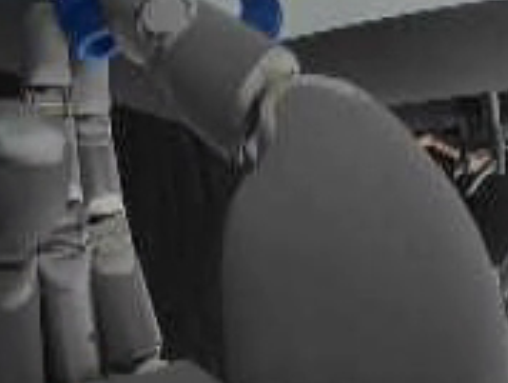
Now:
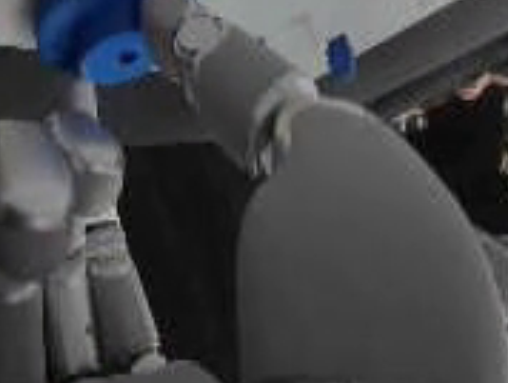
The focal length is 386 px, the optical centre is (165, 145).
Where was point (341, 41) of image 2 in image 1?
out of view
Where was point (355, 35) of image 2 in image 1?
out of view
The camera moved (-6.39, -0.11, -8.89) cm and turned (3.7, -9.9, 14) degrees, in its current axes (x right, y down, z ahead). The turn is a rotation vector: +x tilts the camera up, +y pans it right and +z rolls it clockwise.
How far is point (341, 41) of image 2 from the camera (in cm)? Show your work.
Same point in image 1: out of view, so can't triangulate
Estimated depth ≈ 25.9 cm
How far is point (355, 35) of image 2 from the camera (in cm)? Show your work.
Same point in image 1: out of view, so can't triangulate
Estimated depth ≈ 27.3 cm
